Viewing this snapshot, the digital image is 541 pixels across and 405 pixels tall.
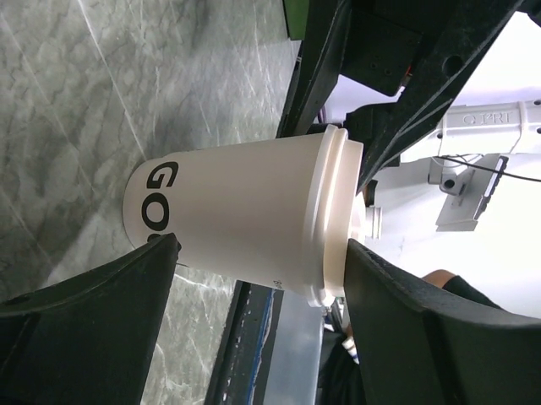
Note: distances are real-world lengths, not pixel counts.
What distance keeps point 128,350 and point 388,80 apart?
7.84 inches

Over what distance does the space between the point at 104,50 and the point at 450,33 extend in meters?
0.161

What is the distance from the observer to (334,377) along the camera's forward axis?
3.245 feet

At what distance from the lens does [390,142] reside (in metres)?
0.166

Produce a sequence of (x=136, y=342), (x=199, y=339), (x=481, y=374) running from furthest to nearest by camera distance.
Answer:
(x=199, y=339) > (x=136, y=342) > (x=481, y=374)

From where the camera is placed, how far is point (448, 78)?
0.147 m

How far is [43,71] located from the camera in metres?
0.134

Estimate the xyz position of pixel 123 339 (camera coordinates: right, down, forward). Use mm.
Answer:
(-44, 41, 98)

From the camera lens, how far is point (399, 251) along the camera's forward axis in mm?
1421

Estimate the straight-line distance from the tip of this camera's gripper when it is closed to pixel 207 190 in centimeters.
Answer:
3.3

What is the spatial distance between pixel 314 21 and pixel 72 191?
14.2cm

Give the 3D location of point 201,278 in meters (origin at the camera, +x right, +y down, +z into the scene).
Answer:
(-0.053, 0.058, 0.260)

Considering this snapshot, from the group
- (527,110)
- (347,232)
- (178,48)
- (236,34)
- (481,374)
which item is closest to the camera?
(481,374)

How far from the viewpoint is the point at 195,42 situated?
0.239m

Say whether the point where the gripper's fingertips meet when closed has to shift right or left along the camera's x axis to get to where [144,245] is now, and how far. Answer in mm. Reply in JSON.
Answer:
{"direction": "left", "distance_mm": 42}

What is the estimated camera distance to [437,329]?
6.3cm

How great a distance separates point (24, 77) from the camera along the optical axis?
12.7 centimetres

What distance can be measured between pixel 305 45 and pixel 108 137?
11.2 centimetres

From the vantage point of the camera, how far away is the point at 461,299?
3.24 inches

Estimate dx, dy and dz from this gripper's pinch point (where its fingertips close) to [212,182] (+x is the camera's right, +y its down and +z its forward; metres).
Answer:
(-0.020, -0.028, 0.002)

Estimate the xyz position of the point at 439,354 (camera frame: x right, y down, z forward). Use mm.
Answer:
(32, 28, 62)

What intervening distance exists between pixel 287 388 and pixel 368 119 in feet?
1.380

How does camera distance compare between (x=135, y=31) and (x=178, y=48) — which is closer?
(x=135, y=31)

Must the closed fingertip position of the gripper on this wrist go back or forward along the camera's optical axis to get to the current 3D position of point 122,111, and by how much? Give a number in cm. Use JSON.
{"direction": "forward", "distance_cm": 2.6}

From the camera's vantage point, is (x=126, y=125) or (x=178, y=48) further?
(x=178, y=48)

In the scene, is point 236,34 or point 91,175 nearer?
point 91,175

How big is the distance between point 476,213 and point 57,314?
0.762 meters
